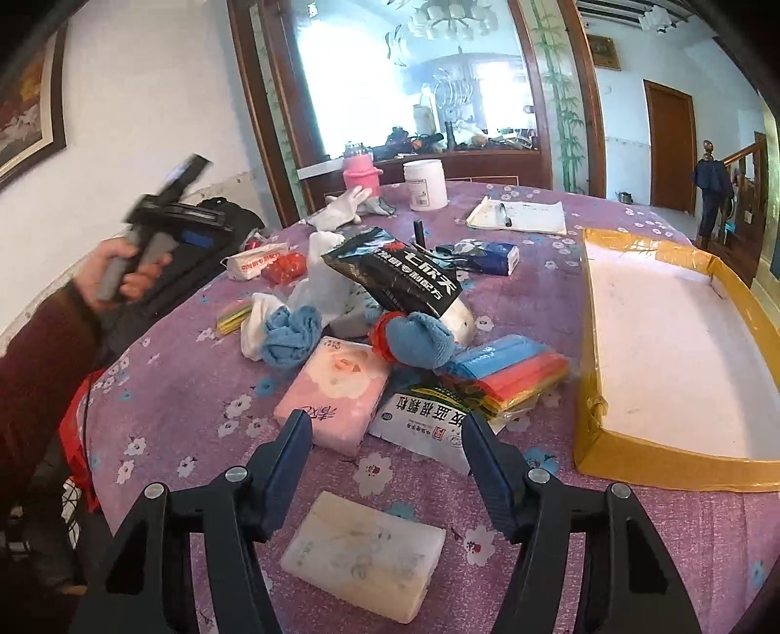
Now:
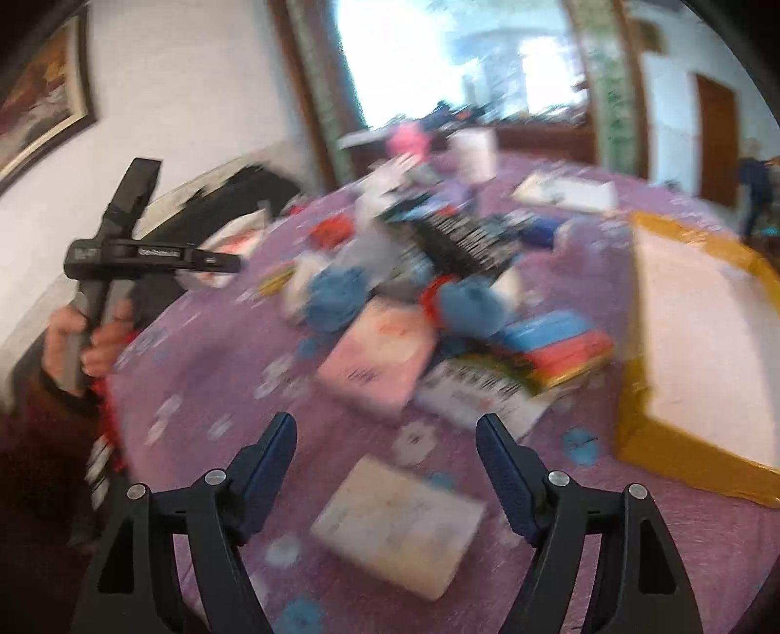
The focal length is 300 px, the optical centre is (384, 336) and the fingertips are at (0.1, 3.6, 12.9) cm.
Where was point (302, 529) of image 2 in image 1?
[273, 562]
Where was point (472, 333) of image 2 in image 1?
[423, 365]
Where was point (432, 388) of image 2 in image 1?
[387, 420]
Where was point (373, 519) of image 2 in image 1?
[338, 550]
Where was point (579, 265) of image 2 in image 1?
[533, 286]
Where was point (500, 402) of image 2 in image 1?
[454, 429]
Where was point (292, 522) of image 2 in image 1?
[264, 554]
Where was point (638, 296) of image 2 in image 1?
[591, 312]
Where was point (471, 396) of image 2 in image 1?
[425, 425]
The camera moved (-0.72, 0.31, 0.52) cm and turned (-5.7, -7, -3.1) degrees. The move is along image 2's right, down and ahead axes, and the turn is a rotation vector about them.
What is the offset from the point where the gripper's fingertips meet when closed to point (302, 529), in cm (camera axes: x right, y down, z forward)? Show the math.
Same point in image 1: (273, 562)
Lens distortion: too large to triangulate
Depth ~ 13.1 cm
Right of the camera ~ -4.3 cm
Down from the camera ~ 10.2 cm
From the fingertips = (right, down, depth) - fingertips = (-4.3, 10.2, 13.1) - (0.1, 3.6, 12.9) = (-4.4, 6.6, 0.2) cm
Between the fingers? no
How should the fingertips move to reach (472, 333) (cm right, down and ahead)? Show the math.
Same point in image 1: (423, 365)
Lens distortion: too large to triangulate
Depth ~ 15.1 cm
Right of the camera = (x - centre x) * depth / focal length = (472 - 384) * 15.1 / 300 = 4.4 cm
Down from the camera = (y - centre y) * depth / focal length = (333 - 336) * 15.1 / 300 = -0.2 cm
From the fingertips = (right, down, depth) - fingertips = (4.4, -0.2, 15.1) - (0.1, 3.6, 12.9) = (4.3, -3.8, 2.2) cm
Between the fingers? no
